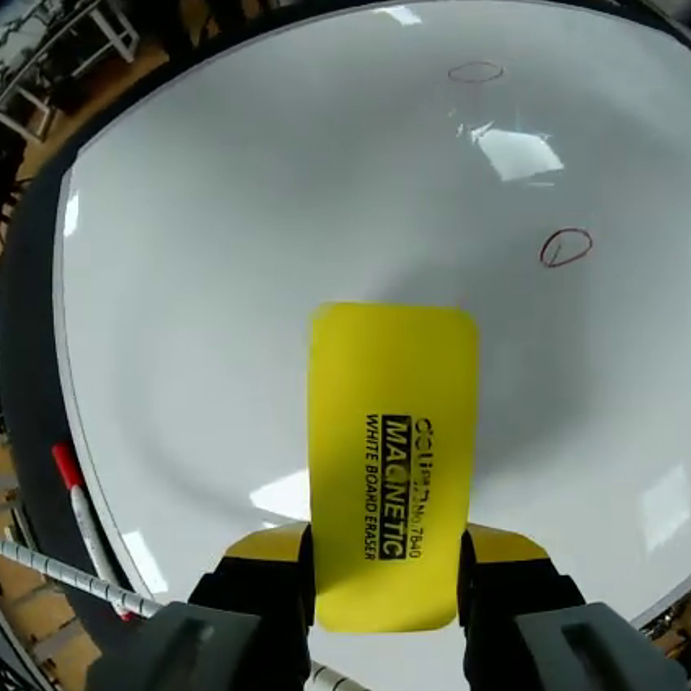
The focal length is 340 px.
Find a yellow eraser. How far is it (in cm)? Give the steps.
Position in the image: (390, 364)
Edges: (310, 467), (471, 467)
Apparent size = 471 - 310 = 161 px
Physical size ≈ 4.3 cm
Distance = focal length · physical size / apparent size = 340 · 4.3 / 161 = 9.1 cm
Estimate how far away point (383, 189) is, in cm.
17.1
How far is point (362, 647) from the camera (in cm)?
16.1
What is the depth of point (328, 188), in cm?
17.2
